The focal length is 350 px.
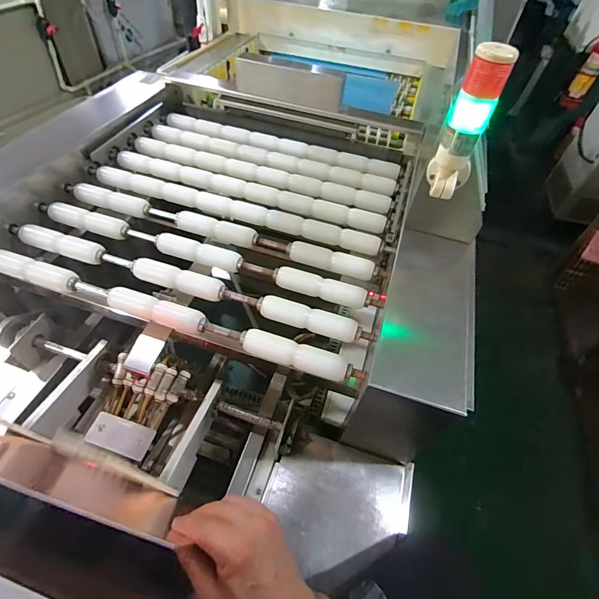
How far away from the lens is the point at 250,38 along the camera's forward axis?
148.4 cm

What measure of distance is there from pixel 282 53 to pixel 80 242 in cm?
129.3

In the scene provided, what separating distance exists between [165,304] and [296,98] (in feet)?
2.396

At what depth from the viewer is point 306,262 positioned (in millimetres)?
749

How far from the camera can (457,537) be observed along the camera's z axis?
1.333m

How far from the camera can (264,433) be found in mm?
701

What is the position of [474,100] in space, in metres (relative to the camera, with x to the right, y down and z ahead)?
(0.230, -0.262, 0.461)

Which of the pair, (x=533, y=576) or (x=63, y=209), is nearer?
(x=63, y=209)

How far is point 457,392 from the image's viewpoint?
506mm

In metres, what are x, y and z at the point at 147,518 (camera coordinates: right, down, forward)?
(-0.234, 0.338, 0.540)

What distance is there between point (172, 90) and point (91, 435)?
101.8 cm

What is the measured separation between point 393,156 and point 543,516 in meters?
1.587

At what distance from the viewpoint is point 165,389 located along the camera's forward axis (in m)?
0.687

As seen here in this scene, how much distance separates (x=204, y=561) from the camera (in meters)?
0.301

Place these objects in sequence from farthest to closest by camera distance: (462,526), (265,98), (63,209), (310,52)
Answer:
(310,52)
(462,526)
(265,98)
(63,209)

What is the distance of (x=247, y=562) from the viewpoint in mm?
282

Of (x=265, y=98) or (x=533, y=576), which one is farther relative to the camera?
(x=533, y=576)

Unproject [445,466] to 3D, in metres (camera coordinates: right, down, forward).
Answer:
(0.605, 0.692, 1.452)

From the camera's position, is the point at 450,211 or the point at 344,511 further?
the point at 450,211

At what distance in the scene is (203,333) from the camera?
62.5 cm

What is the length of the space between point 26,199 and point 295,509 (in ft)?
2.756

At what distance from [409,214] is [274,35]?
4.030 ft

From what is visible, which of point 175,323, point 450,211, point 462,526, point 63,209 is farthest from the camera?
point 462,526
